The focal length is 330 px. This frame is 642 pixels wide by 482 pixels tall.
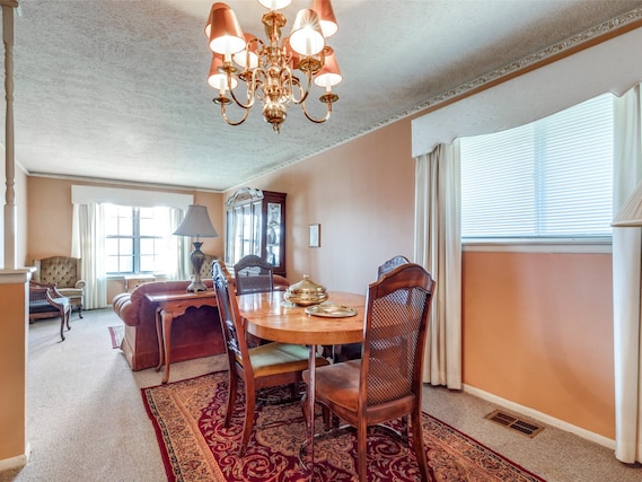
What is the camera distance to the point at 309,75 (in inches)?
60.9

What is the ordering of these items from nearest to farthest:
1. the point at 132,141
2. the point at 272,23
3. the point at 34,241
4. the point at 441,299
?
the point at 272,23 → the point at 441,299 → the point at 132,141 → the point at 34,241

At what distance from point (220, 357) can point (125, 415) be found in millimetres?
1256

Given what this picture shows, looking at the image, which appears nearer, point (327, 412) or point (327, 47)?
point (327, 47)

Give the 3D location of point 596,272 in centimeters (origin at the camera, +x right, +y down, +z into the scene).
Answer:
(162, 19, 201)

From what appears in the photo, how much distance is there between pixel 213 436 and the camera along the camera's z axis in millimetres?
1989

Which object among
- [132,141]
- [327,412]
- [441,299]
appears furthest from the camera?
[132,141]

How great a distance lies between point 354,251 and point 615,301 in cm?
224

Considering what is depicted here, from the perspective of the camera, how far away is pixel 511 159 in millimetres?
2478

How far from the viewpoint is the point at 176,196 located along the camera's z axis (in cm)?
681

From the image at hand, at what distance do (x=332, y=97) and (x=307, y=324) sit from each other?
117 cm

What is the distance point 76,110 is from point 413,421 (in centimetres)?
366

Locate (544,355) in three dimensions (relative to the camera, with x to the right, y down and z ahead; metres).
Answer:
(1.46, 0.75, 2.22)

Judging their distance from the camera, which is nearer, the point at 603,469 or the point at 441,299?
the point at 603,469

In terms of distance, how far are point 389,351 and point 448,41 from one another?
1.86 m

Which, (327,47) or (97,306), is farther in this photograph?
(97,306)

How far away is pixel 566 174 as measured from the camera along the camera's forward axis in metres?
2.18

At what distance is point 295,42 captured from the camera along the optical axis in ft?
4.88

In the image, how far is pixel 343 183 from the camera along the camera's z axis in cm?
389

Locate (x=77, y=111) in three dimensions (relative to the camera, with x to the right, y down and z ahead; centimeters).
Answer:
(-225, -120, 301)

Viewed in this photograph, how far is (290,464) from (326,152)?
11.0 feet

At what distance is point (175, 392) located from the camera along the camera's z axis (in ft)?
8.49

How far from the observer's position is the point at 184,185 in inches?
267
